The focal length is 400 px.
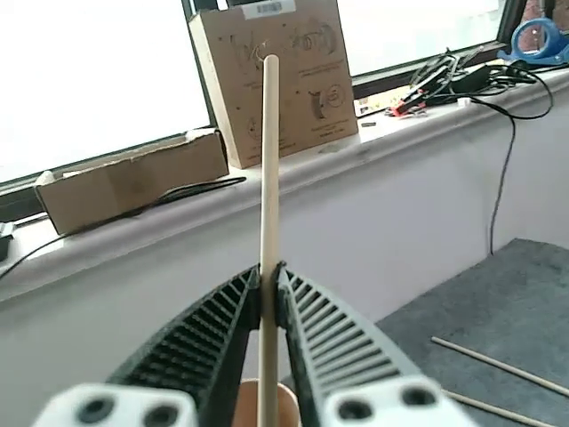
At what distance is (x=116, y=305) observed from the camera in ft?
1.39

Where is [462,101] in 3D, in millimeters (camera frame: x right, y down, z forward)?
(272, -170, 613)

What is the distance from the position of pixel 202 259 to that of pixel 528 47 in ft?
2.67

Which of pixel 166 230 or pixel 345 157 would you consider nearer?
pixel 166 230

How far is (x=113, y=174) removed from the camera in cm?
39.7

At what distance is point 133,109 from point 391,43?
545 millimetres

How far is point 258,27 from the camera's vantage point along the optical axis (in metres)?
0.47

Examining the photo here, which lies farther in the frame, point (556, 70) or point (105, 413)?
point (556, 70)

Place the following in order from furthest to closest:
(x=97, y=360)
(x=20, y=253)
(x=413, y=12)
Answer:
(x=413, y=12), (x=97, y=360), (x=20, y=253)

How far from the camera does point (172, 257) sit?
1.460 feet

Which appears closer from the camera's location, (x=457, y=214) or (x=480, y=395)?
(x=480, y=395)

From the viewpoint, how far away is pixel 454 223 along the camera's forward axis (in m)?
0.66

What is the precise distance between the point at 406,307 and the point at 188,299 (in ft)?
1.08

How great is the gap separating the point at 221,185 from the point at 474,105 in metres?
0.41

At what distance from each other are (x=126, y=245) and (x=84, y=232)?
0.134 feet

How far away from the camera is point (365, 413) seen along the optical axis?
74 millimetres

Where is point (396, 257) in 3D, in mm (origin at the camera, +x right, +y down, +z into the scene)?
(169, 66, 607)

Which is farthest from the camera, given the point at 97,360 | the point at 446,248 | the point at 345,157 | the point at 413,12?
the point at 413,12

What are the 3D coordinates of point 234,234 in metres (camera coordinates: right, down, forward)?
(-0.059, 0.025, 0.475)

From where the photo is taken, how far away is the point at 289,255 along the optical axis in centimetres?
51.6

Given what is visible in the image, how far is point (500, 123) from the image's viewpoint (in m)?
0.66

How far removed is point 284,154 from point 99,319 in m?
0.28

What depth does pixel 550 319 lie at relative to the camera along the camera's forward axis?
0.51 m
